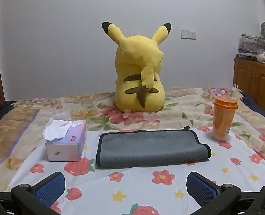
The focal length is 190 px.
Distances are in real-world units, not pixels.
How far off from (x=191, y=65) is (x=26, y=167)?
1802 mm

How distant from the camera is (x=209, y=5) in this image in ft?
5.48

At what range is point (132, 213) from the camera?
0.30 m

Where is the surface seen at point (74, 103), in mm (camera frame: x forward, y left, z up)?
(1003, 316, 26)

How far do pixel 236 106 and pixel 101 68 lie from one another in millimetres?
1446

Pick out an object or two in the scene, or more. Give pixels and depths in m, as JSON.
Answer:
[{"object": "yellow plush toy", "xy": [141, 74], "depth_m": 0.799}, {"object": "orange cup", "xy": [224, 119], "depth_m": 0.544}, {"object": "grey towel", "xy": [152, 148], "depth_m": 0.499}, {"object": "purple tissue box", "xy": [65, 140], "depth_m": 0.450}]

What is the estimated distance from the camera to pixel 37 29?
157.5cm

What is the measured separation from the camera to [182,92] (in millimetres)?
1127

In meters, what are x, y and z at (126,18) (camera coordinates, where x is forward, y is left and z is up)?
(1.659, 0.049, 0.850)

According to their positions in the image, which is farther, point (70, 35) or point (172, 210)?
point (70, 35)

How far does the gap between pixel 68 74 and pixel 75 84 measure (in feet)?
0.41

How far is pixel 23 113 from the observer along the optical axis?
788 mm

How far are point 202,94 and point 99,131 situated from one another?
0.75 m

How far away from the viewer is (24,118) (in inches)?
29.31

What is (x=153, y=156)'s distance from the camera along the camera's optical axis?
0.45 meters

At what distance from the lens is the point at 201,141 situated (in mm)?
570

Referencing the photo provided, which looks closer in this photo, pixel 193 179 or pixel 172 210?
pixel 193 179
